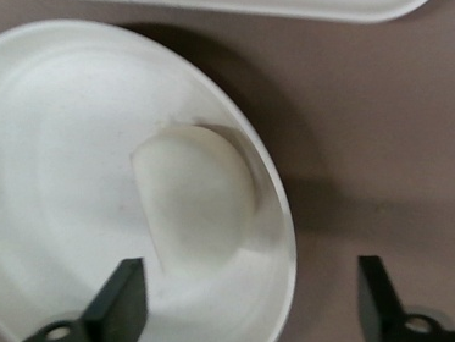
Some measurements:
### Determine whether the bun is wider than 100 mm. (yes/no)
no

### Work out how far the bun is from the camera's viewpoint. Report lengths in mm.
224 mm

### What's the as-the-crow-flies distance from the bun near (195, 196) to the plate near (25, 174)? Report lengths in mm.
105 mm

